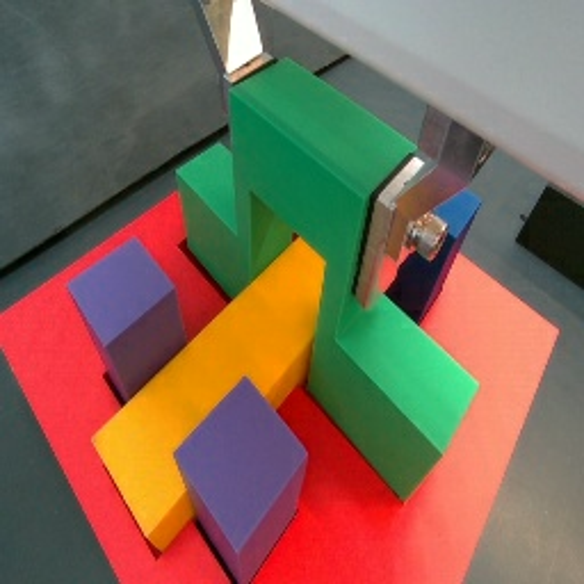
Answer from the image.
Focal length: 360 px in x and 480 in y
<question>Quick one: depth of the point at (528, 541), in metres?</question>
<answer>From the lens, the point at (528, 541) is about 0.203 m away.</answer>
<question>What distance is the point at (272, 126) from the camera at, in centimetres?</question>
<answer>From the lens, the point at (272, 126) is about 12.0 cm away.</answer>
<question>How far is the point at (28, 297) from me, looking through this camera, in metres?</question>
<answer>Measured from the camera, the point at (28, 297) is 0.198 m away.</answer>
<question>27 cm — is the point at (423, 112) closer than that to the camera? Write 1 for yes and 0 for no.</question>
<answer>0</answer>
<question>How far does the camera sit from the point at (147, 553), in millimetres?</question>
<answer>The point at (147, 553) sits 142 mm from the camera.</answer>
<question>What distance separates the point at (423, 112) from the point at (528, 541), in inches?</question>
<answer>In the real scene, the point at (423, 112) and the point at (528, 541) are separated by 13.9 in, point to point.</answer>
